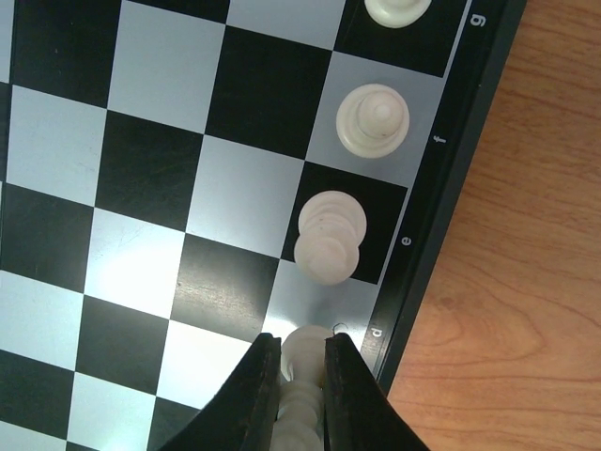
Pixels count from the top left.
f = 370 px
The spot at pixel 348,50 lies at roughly 103 millimetres from the camera.
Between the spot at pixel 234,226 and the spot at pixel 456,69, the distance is 79 millimetres.
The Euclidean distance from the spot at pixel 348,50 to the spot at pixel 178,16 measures 50 millimetres.
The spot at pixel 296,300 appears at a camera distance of 120 millimetres.
